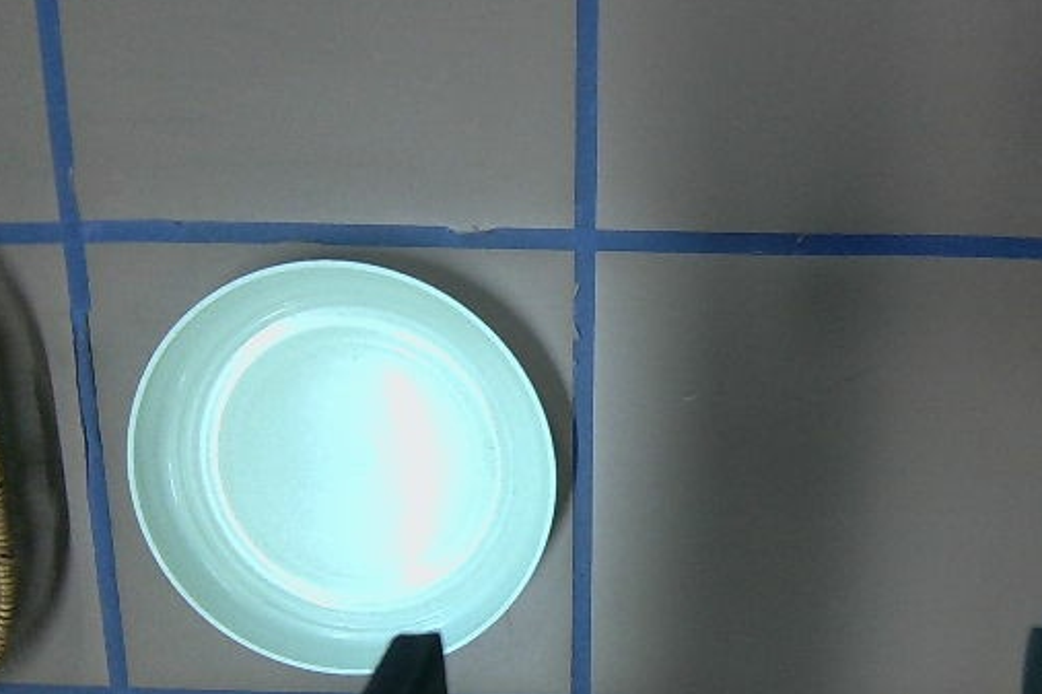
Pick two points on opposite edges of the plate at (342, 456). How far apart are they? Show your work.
Physical span ≈ 19.9 cm
Edge pixels: (139, 518), (543, 409)
Span in the image = √((543 − 139)² + (518 − 409)²) = 418 px
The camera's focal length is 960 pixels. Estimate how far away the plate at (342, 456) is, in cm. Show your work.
Depth = focal length × physical span / span in the image = 960 × 19.9 / 418 = 45.7 cm
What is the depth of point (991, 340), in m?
0.45
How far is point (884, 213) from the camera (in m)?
0.44
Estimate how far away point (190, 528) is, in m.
0.46
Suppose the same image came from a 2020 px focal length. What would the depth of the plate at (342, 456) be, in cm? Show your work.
Depth = focal length × physical span / span in the image = 2020 × 19.9 / 418 = 96.2 cm
